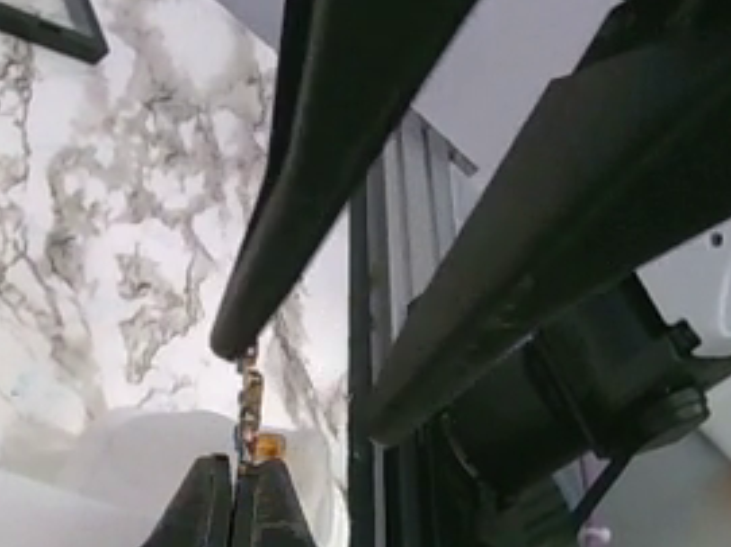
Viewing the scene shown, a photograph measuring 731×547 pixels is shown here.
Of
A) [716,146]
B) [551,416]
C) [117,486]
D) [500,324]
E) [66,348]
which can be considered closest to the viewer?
[716,146]

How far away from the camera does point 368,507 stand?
460mm

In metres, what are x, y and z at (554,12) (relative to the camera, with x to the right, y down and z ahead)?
(0.124, -0.173, 0.728)

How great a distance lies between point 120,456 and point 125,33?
0.874 feet

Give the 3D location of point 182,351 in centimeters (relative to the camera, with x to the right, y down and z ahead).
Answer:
(-7.5, 3.2, 42.5)

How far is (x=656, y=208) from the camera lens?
125 mm

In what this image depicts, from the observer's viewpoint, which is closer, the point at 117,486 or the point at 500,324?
the point at 500,324

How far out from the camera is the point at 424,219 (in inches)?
27.47

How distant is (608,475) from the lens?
497 mm

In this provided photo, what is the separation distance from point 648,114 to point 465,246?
44 millimetres

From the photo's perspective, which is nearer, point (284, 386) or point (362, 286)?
point (284, 386)

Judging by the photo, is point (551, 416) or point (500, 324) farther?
point (551, 416)

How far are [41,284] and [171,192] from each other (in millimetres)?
116

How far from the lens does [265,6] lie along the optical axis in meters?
0.70

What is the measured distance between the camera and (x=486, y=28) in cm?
73.5

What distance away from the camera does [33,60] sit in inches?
18.39

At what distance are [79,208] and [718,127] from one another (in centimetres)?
34.8

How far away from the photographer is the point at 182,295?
0.45 m

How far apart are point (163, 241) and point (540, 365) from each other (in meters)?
0.18

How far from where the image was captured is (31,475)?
0.33 m

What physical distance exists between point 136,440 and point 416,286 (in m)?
0.29

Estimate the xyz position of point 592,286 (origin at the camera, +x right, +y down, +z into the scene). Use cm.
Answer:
(2.8, 0.2, 13.6)

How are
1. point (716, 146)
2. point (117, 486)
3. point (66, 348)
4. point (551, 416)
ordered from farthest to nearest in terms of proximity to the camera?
point (551, 416)
point (66, 348)
point (117, 486)
point (716, 146)
